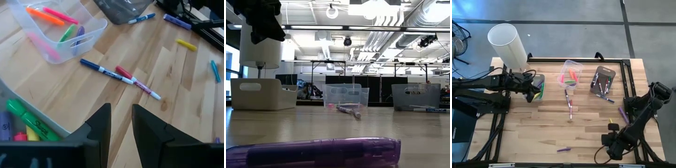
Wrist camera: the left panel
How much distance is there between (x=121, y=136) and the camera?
0.306m

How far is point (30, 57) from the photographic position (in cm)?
30.7

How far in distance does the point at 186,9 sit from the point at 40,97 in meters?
0.644

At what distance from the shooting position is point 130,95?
14.13 inches

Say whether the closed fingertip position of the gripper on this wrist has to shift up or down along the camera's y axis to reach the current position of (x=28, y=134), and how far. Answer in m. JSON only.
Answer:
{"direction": "down", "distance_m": 0.059}

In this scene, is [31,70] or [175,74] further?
[175,74]

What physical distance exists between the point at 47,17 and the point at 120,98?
25.6 centimetres

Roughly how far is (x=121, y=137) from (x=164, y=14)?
50.8 cm

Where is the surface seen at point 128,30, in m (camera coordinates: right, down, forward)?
(0.052, -0.163, 0.463)

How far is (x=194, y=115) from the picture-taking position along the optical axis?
0.409 metres

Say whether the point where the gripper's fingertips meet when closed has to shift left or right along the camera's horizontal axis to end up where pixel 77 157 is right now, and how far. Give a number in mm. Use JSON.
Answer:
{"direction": "left", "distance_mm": 17}

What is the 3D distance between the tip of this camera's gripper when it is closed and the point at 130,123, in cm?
22.9

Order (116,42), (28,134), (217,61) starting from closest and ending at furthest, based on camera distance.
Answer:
(28,134) < (116,42) < (217,61)

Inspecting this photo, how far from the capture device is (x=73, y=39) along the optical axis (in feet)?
0.883

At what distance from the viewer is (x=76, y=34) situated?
373mm

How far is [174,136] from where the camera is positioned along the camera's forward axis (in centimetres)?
6.3

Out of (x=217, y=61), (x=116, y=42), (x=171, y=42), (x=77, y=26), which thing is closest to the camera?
(x=77, y=26)

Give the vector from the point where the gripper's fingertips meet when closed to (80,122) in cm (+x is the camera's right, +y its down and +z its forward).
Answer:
(-7.0, 5.3, 17.8)

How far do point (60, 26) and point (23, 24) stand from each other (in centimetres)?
8.5

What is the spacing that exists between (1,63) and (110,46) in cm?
24.5

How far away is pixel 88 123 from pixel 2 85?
0.207 m

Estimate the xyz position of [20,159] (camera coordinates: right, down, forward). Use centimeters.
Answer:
(-2.2, 1.8, 3.5)

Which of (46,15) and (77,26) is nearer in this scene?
(46,15)

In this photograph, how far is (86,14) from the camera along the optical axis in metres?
0.424

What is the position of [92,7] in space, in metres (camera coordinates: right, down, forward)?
(-0.057, -0.225, 0.446)

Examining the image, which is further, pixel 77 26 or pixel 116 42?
pixel 116 42

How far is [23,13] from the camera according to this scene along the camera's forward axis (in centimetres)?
27.9
